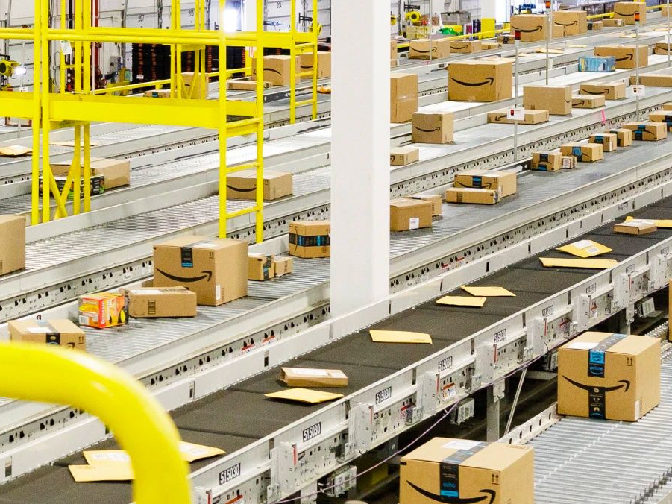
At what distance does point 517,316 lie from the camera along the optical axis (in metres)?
8.20

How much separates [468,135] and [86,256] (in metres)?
6.31

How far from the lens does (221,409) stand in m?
6.94

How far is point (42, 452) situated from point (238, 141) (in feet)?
30.9

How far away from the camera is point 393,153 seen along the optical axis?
43.1 feet

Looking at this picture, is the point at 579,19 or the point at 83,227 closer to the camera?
the point at 83,227

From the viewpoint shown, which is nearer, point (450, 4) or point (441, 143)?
point (441, 143)

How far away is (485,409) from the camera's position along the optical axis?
1043 centimetres

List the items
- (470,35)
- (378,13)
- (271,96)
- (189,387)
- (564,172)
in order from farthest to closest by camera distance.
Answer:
1. (470,35)
2. (271,96)
3. (564,172)
4. (378,13)
5. (189,387)

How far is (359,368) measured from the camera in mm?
7651

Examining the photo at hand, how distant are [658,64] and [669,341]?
1193 cm

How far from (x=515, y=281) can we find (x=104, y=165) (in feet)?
13.6

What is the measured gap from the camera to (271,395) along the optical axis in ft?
23.4

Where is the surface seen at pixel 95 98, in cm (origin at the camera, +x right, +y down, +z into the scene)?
(-178, -113, 1090)

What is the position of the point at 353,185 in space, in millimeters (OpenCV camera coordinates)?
(108, -404, 8904)

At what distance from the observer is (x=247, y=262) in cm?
932

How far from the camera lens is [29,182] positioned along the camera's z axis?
12.2 m

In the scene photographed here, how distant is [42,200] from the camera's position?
435 inches

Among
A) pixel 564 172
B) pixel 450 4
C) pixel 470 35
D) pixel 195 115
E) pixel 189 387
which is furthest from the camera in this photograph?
pixel 450 4

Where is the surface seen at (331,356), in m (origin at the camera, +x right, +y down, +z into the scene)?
(-0.02, 0.56, 7.93)

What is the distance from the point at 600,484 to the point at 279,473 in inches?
53.7

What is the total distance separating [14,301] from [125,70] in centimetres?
1432
